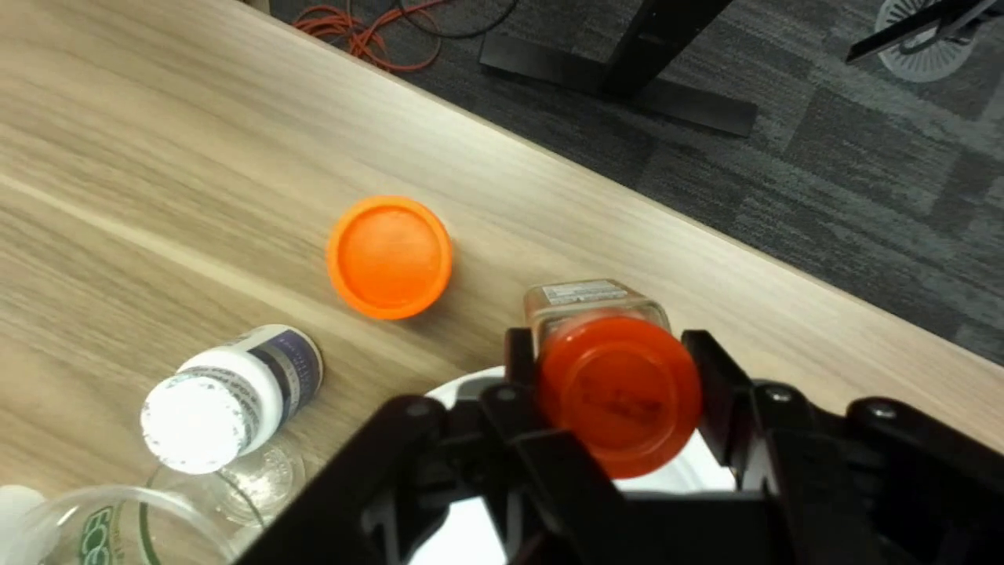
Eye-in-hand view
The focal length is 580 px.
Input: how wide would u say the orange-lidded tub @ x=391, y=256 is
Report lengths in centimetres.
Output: approximately 5.2 cm
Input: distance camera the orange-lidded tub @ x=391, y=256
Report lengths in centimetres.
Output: approximately 24.0 cm
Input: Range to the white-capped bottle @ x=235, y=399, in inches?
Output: approximately 8.6 in
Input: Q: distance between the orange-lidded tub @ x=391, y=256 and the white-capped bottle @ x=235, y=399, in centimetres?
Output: approximately 8.1 cm
